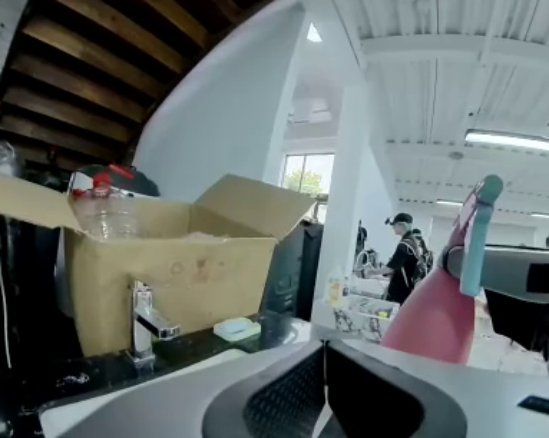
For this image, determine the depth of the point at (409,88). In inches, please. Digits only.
71.1
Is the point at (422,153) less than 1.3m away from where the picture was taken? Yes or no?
No.
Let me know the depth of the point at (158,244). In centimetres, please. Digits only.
43.8
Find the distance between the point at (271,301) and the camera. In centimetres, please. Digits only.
126.7
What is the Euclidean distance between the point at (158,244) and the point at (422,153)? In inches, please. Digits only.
137.4
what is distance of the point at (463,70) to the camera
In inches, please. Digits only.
50.4
